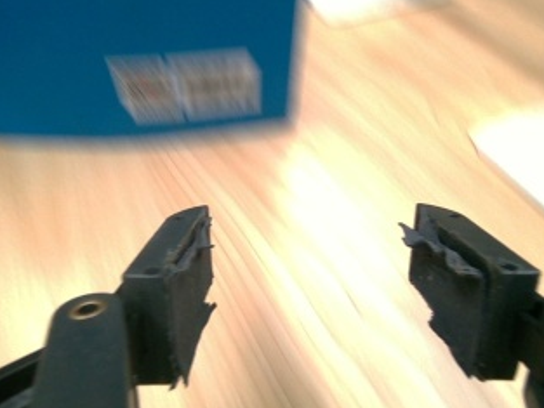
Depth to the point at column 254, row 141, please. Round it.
21cm
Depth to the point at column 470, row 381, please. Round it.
14cm
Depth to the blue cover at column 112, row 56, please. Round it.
17cm
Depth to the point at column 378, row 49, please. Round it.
27cm
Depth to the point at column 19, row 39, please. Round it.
16cm
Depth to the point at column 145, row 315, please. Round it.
7cm
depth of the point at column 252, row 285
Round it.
16cm
